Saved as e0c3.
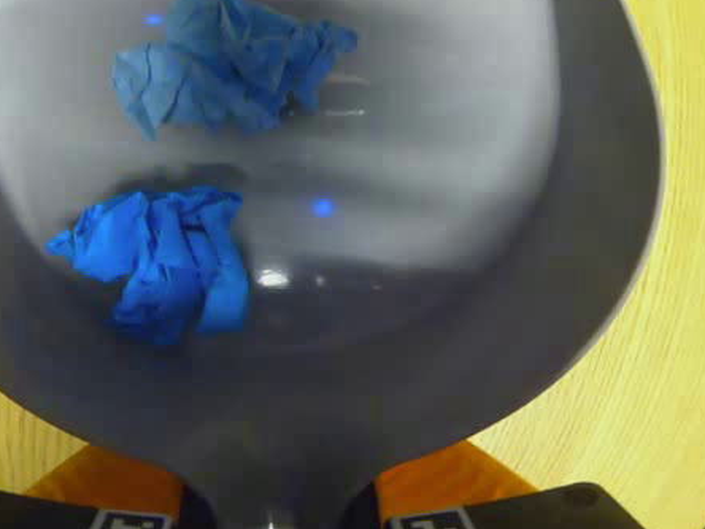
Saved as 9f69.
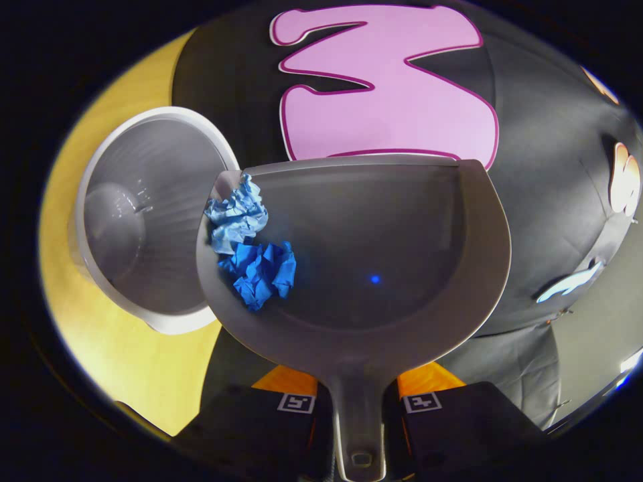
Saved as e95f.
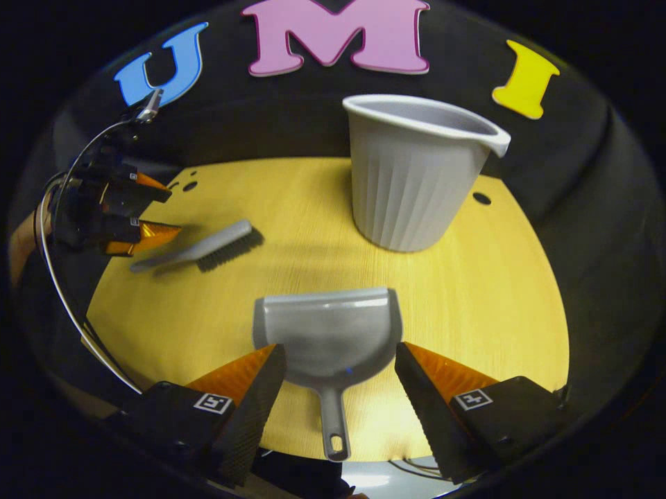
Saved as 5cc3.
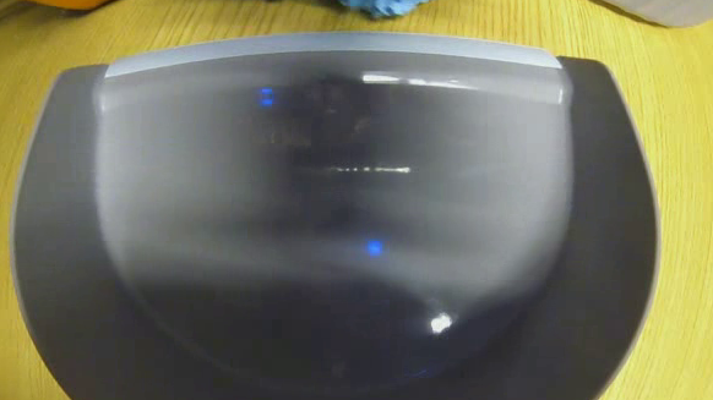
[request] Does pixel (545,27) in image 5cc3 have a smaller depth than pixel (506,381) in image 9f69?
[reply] Yep.
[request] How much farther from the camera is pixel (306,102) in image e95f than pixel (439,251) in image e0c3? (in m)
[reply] 0.23
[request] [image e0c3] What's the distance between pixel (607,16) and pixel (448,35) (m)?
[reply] 0.05
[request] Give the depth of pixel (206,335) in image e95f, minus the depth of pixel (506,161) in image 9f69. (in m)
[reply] 0.10
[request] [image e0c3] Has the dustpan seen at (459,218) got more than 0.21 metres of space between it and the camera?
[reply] Nope.
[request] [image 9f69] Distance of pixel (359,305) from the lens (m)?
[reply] 0.13
